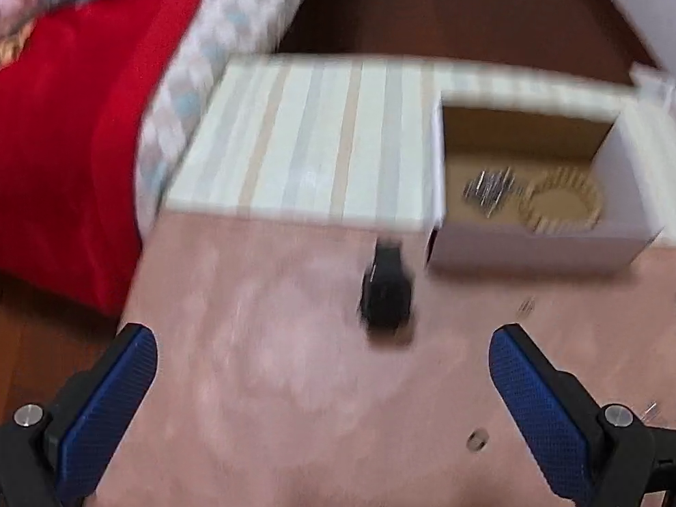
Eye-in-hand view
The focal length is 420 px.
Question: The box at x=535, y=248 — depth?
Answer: 0.279 m

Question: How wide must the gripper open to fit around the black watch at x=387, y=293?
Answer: 0.035 m

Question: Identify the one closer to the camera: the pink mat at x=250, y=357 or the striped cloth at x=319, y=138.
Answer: the pink mat

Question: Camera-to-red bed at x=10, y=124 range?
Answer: 0.403 m

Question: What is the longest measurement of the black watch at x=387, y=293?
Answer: 0.069 m

